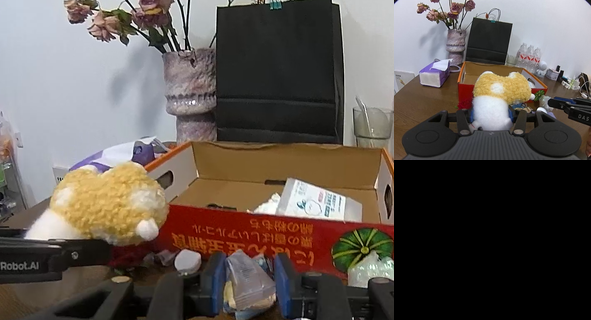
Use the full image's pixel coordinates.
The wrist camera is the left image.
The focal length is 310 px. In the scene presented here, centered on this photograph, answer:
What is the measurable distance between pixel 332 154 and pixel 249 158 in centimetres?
13.8

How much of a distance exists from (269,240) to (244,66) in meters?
0.415

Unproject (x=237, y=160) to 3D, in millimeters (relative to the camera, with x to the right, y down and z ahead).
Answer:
(67, 0, 518)

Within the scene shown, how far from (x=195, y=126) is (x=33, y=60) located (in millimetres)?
1011

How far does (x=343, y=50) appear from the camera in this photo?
568 mm

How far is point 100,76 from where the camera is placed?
100.5 centimetres

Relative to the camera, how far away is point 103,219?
7.77 inches

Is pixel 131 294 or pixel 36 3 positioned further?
pixel 36 3

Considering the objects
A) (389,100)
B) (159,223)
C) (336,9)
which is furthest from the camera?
(389,100)

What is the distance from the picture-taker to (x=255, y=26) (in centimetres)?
56.7

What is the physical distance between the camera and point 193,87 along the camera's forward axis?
0.669m

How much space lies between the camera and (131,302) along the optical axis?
0.084 metres

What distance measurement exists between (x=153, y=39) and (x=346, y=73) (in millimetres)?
434

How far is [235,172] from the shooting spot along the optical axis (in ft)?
1.731

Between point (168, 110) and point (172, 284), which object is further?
point (168, 110)

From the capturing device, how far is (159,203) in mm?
203

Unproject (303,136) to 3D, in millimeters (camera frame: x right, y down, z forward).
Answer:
(200, -46, 563)
